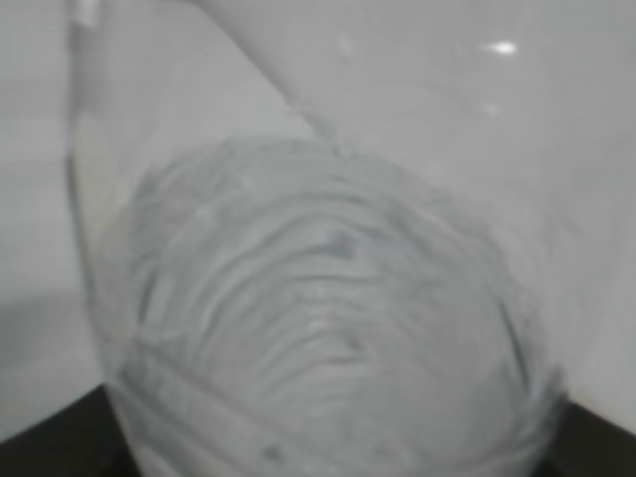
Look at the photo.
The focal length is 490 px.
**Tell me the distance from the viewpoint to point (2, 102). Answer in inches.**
about 14.7 inches

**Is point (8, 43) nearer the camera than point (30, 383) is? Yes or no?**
no

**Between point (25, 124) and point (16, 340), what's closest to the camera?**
point (16, 340)

